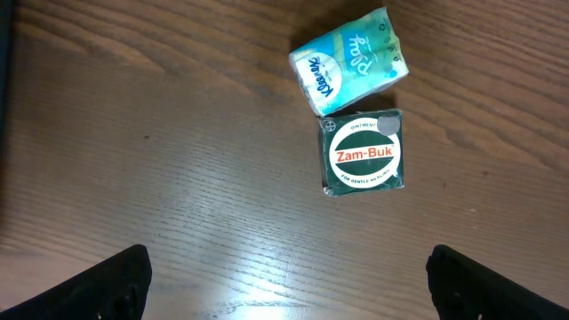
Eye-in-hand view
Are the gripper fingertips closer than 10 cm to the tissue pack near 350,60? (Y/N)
N

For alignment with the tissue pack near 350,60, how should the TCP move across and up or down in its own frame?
4.6 cm right and 4.7 cm up

